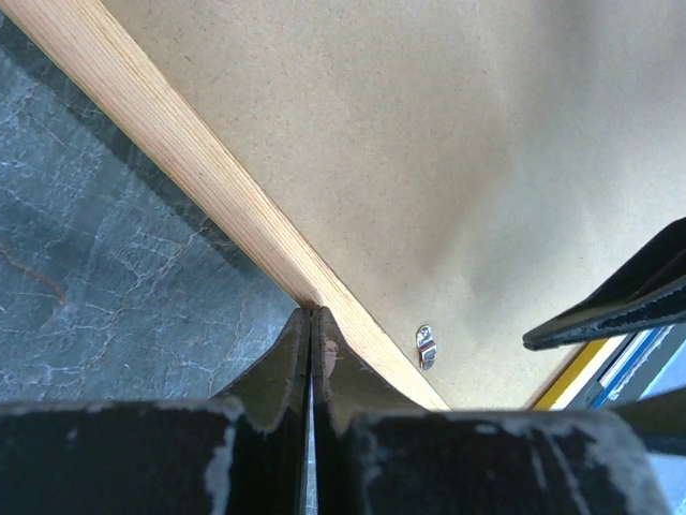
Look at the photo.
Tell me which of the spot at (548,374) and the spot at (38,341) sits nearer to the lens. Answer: spot at (38,341)
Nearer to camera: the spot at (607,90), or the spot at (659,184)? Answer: spot at (607,90)
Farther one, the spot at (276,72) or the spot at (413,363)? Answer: spot at (413,363)
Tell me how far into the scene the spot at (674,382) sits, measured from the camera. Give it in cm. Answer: 41.3
